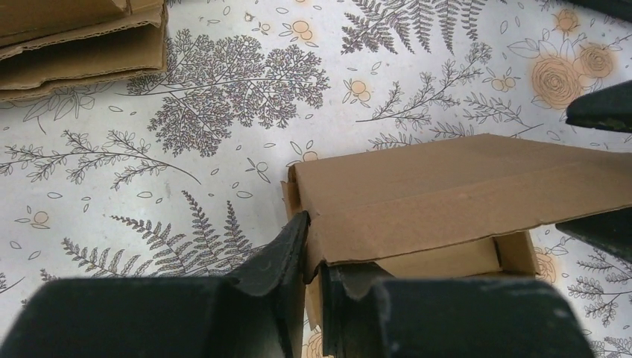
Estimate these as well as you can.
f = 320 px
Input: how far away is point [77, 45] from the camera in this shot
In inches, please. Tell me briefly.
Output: From the viewpoint of this photo, point [77, 45] is 6.8 in away.
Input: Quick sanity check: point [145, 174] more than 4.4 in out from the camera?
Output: Yep.
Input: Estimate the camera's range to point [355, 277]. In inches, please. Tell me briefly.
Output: The camera is separated from point [355, 277] by 3.1 in.
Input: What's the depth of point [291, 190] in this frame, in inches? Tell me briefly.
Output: Along the camera's viewing axis, point [291, 190] is 7.8 in out.
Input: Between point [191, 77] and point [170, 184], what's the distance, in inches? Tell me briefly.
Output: The distance from point [191, 77] to point [170, 184] is 2.8 in.
